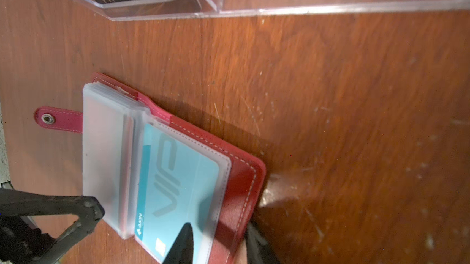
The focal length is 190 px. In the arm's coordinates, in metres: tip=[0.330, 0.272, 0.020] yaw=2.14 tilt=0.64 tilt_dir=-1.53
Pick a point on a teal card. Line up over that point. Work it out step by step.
Teal card: pixel (177, 184)
Where the gripper would land: (221, 228)
Offset right in the image ~ -0.028 m
Offset up in the image ~ 0.017 m
Image right, in the arm's axes = (cos(yaw), sin(yaw)) = (cos(2.14), sin(2.14)) = (-0.539, 0.842)
Image up, in the arm's axes = (-sin(yaw), cos(yaw)) = (-0.842, -0.539)
Move = offset right * image right + offset up * image up = -0.028 * (-0.539, 0.842) + 0.017 * (-0.842, -0.539) = (0.001, -0.033) m
New position = tip + move = (0.330, 0.272) + (0.001, -0.033) = (0.331, 0.239) m
Distance to move = sqrt(0.001**2 + (-0.033)**2) = 0.033 m
Lined up already (within 0.02 m)? 0.033 >= 0.02, so no
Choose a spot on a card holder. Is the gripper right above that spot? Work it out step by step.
Card holder: pixel (241, 187)
Where the gripper would land: (221, 228)
Offset right in the image ~ 0.010 m
Offset up in the image ~ 0.023 m
Image right, in the arm's axes = (cos(yaw), sin(yaw)) = (cos(2.14), sin(2.14)) = (-0.539, 0.842)
Image up, in the arm's axes = (-sin(yaw), cos(yaw)) = (-0.842, -0.539)
Move = offset right * image right + offset up * image up = 0.010 * (-0.539, 0.842) + 0.023 * (-0.842, -0.539) = (-0.025, -0.004) m
New position = tip + move = (0.330, 0.272) + (-0.025, -0.004) = (0.305, 0.268) m
Distance to move = sqrt((-0.025)**2 + (-0.004)**2) = 0.025 m
Lined up (within 0.02 m)? 0.025 >= 0.02, so no
